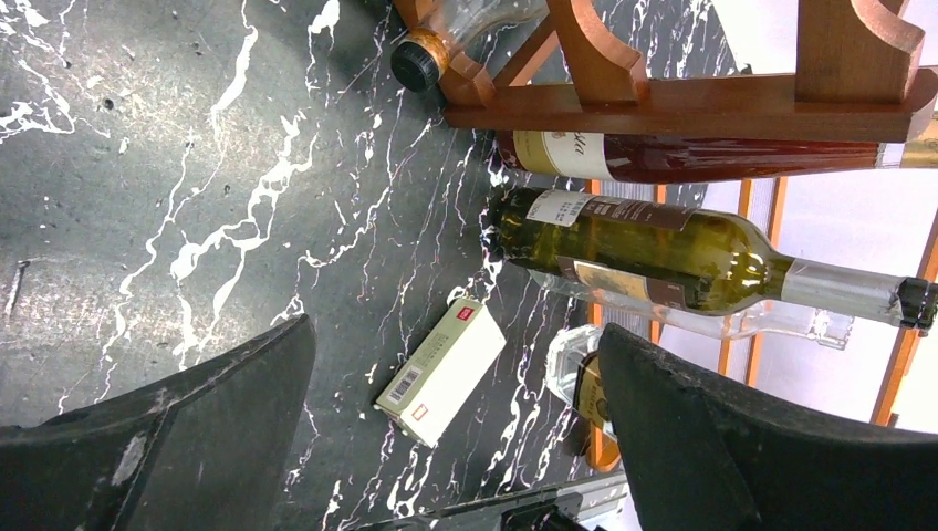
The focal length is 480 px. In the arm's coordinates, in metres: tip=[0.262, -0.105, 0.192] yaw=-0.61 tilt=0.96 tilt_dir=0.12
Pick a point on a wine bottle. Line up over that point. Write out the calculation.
Wine bottle: at (688, 259)
Going straight down, the gripper lands at: (223, 236)
Offset right in the image ≈ 0.227 m
Offset up in the image ≈ -0.027 m
Image right, in the arm's axes = (cos(yaw), sin(yaw)) = (cos(-0.61), sin(-0.61)) = (0.820, -0.573)
Image up, in the arm's axes = (-sin(yaw), cos(yaw)) = (0.573, 0.820)
Move = offset right * image right + offset up * image up = 0.227 * (0.820, -0.573) + (-0.027) * (0.573, 0.820) = (0.171, -0.152) m
New position = tip + move = (0.262, -0.105) + (0.171, -0.152) = (0.433, -0.257) m
Length of the move = sqrt(0.171^2 + (-0.152)^2) = 0.229 m
Lined up before moving (within 0.02 m)? 0.229 >= 0.02, so no
